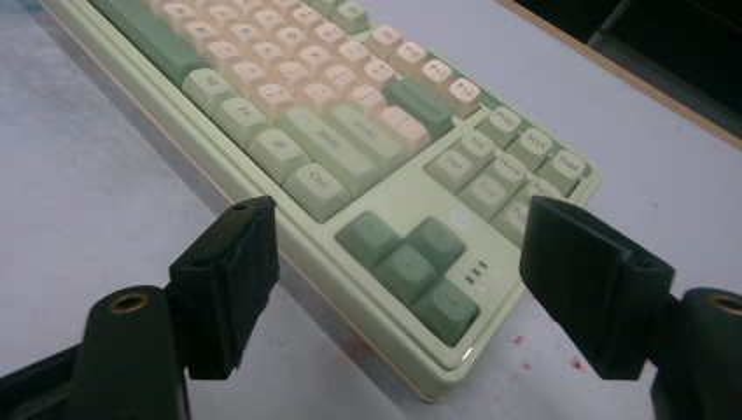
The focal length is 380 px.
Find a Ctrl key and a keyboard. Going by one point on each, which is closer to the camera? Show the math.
Ctrl key: at (312, 188), depth ≈ 14.7 cm
Keyboard: at (322, 116), depth ≈ 17.7 cm
Compare the depths: 14.7 < 17.7
Closer: Ctrl key
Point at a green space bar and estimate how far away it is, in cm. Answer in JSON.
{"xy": [165, 49], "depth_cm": 17.4}
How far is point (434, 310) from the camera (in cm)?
12.9
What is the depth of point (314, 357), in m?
0.136
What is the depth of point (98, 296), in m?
0.130
